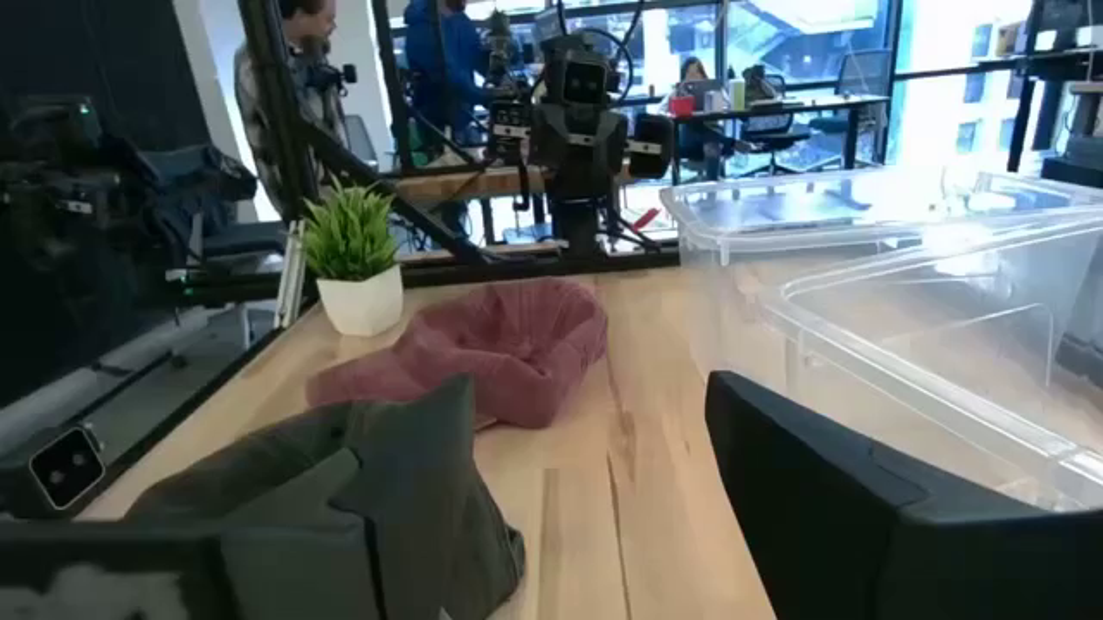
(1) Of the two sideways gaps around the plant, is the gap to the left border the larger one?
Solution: No.
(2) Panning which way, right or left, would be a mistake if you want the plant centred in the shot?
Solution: Right.
